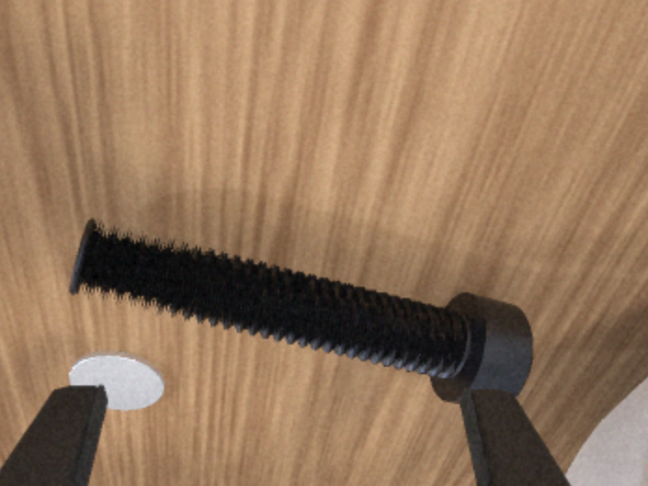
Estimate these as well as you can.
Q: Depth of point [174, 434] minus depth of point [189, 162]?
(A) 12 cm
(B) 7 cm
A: (B)
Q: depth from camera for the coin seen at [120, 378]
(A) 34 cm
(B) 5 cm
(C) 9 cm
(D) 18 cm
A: (D)
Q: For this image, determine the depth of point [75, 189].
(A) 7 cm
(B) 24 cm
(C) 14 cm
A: (C)
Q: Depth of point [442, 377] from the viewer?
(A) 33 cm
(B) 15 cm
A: (B)
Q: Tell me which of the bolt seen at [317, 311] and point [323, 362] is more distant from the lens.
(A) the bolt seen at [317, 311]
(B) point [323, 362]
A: (B)
